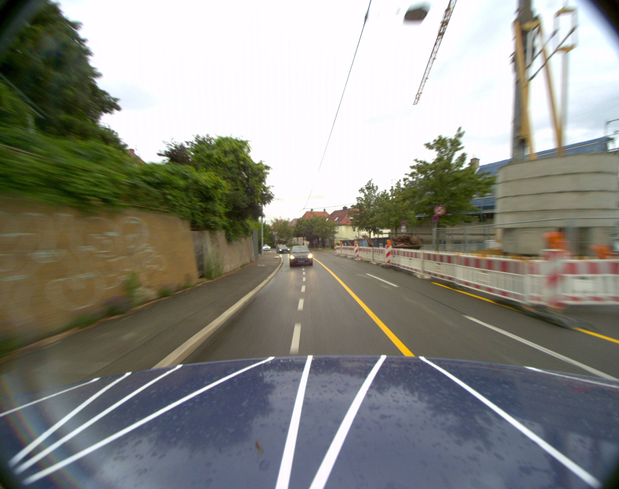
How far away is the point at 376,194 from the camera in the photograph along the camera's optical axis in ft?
83.0

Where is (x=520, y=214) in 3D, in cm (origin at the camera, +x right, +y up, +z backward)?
(760, 117, -787)

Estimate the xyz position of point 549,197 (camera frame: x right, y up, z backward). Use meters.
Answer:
(8.13, 1.66, -7.39)

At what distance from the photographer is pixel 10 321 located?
10.0 ft

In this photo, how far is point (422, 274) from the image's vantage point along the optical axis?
8.67 metres

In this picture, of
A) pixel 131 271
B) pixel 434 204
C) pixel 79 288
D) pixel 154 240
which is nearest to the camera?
pixel 79 288

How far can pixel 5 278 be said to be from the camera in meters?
3.06

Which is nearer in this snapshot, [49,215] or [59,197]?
[49,215]

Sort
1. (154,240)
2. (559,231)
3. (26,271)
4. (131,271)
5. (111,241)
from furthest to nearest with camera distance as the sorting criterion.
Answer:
(559,231) → (154,240) → (131,271) → (111,241) → (26,271)

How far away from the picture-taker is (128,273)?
5065 millimetres

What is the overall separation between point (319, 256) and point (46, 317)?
887 inches

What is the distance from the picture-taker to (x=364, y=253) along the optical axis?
16.4 metres

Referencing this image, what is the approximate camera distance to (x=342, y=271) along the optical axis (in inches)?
487

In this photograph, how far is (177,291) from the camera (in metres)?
6.80

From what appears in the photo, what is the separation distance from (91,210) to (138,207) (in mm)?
1863

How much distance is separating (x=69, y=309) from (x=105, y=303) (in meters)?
0.66

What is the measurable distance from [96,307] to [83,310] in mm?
254

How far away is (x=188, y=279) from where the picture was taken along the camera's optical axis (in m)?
7.44

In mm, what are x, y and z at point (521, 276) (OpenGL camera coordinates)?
(4420, -610, -4554)

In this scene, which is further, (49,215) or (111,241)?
(111,241)

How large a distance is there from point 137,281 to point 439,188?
51.8ft

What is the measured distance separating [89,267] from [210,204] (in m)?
5.20

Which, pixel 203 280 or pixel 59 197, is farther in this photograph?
pixel 203 280
